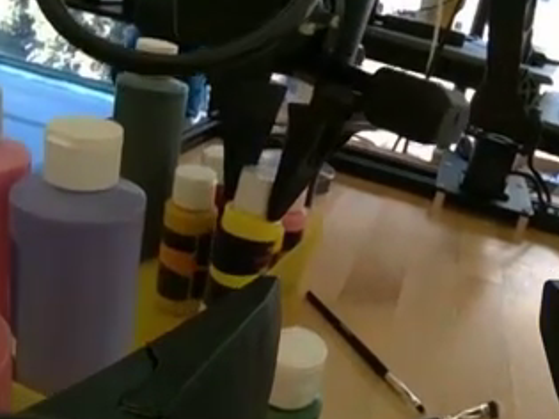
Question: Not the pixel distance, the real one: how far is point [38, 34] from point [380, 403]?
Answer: 3.875 m.

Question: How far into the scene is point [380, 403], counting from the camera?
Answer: 0.357 m.

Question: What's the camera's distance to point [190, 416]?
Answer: 0.067 m.

